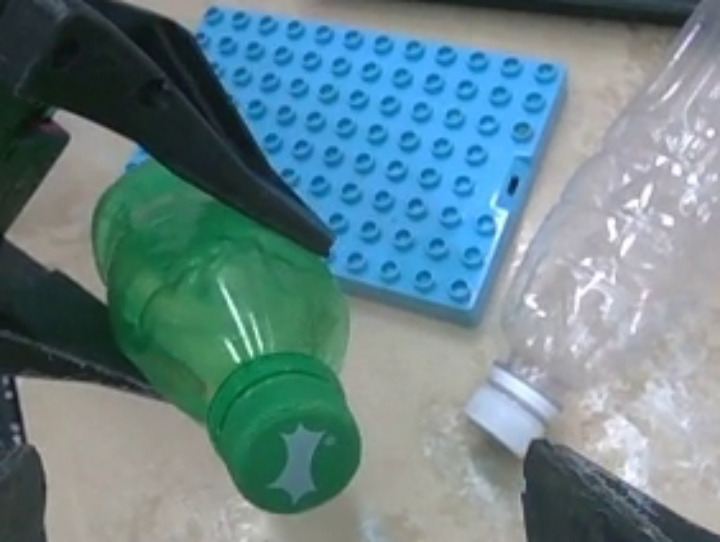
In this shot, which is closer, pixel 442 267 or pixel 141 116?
pixel 141 116

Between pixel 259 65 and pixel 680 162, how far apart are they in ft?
0.703

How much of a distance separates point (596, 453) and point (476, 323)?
2.89 inches

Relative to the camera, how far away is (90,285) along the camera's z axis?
1.608ft

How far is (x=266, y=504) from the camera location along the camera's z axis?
0.214 metres

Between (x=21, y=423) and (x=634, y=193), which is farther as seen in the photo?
(x=21, y=423)

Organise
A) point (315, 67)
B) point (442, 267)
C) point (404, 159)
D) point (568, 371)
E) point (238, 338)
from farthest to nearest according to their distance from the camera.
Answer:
point (315, 67)
point (404, 159)
point (442, 267)
point (568, 371)
point (238, 338)

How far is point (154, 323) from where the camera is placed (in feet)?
0.823

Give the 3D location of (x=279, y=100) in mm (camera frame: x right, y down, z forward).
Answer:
(-40, -81, 490)

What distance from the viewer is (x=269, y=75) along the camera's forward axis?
0.496 metres

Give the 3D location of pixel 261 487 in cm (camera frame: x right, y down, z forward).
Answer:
(-2.1, 4.6, 21.1)

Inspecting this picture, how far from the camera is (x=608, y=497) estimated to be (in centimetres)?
11.6

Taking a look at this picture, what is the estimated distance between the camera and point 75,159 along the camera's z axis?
0.528m

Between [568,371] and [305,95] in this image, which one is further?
[305,95]

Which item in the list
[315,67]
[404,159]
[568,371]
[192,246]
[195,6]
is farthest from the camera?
[195,6]

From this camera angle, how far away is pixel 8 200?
28.2 centimetres

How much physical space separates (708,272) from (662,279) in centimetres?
2.9

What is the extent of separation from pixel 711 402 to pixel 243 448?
0.826 feet

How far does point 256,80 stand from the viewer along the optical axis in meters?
0.499

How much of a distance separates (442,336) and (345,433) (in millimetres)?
229

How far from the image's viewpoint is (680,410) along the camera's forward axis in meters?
0.403

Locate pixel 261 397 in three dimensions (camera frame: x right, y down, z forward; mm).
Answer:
(-21, 27, 213)

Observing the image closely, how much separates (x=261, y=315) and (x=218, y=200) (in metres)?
0.049
